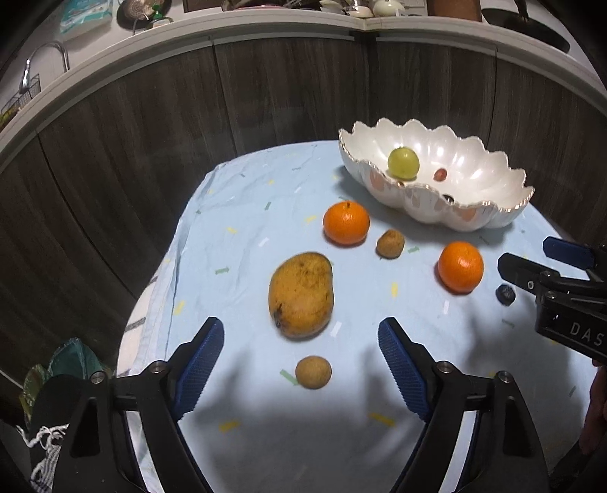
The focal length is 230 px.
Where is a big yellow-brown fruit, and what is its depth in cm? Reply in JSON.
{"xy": [300, 297], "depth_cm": 15.0}
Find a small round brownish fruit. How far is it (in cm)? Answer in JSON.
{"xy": [313, 372], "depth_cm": 13.0}
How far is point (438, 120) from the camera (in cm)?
43.9
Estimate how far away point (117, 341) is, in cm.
51.7
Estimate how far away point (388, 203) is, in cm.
23.5
